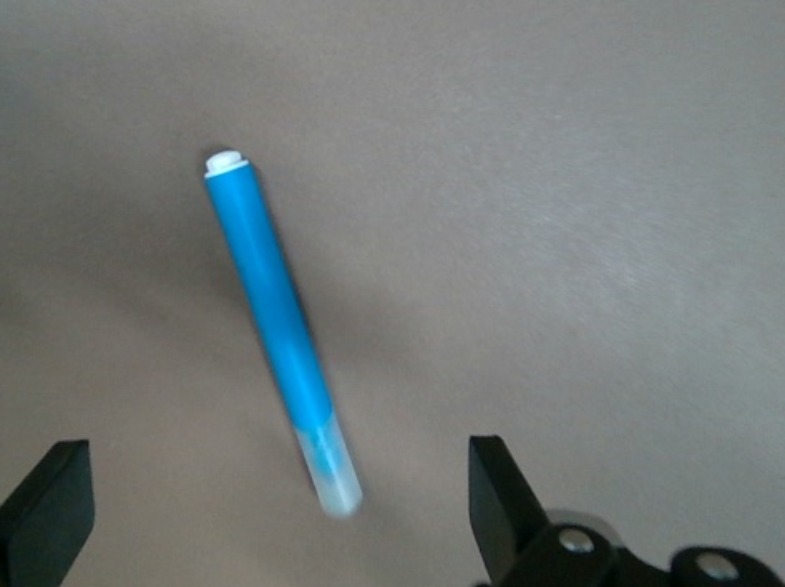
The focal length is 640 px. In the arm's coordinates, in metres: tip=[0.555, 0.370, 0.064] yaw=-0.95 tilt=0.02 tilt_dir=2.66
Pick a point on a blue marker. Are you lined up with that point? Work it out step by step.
Blue marker: at (277, 314)
Where the gripper would land: (291, 373)
Gap right in the picture ~ -0.003 m
Gap up in the picture ~ 0.021 m
Picture right, in the arm's axes = (cos(yaw), sin(yaw)) = (cos(-0.95), sin(-0.95)) = (0.582, -0.813)
Picture up, in the arm's axes = (-sin(yaw), cos(yaw)) = (0.813, 0.582)
Move = gap right * picture right + gap up * picture up = -0.003 * (0.582, -0.813) + 0.021 * (0.813, 0.582) = (0.015, 0.015) m
Goal = tip + move = (0.555, 0.370) + (0.015, 0.015) = (0.570, 0.385) m
Length of the move = sqrt(0.015**2 + 0.015**2) = 0.021 m
Lined up (within 0.02 m)? 0.021 >= 0.02, so no
